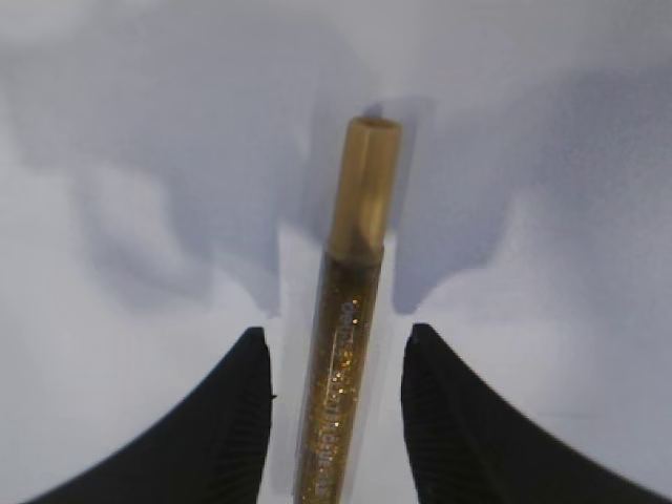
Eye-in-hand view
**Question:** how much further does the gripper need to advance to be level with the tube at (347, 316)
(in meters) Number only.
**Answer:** 0.006

